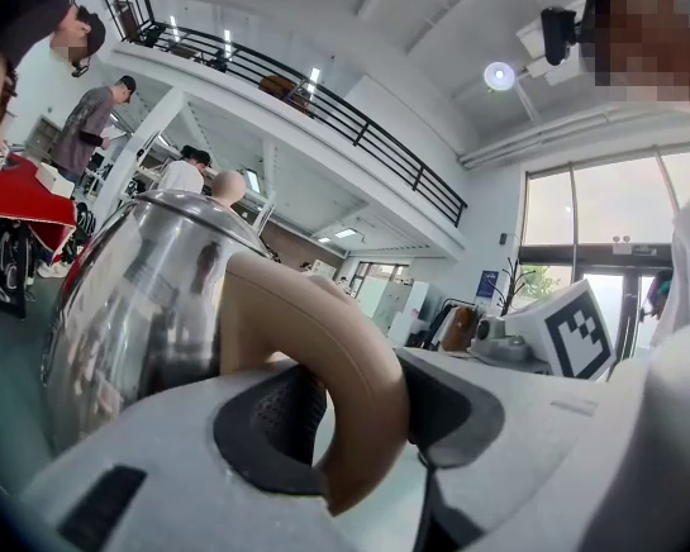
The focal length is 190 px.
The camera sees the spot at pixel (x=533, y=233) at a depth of 2.376 m.
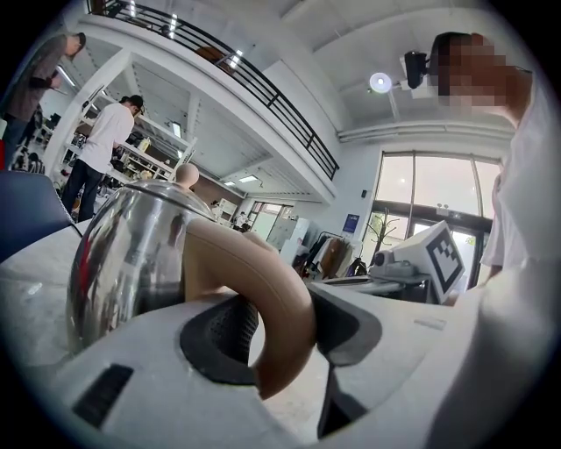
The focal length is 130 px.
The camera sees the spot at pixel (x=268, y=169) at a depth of 3.692 m.
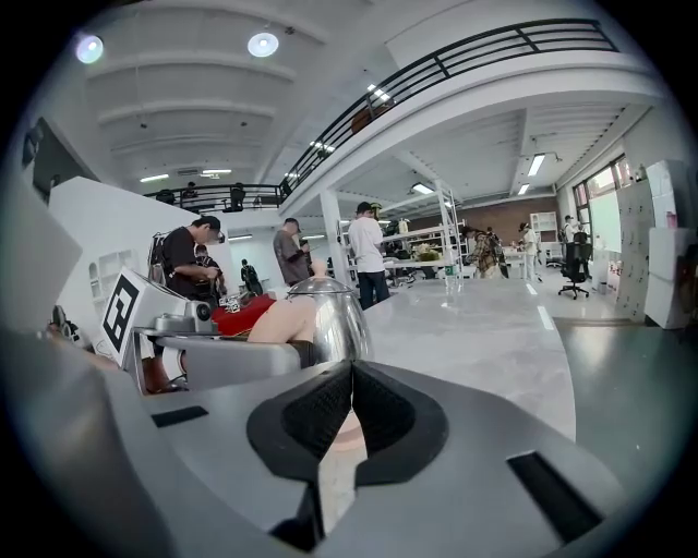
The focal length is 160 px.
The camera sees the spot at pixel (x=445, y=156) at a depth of 2.467 m.
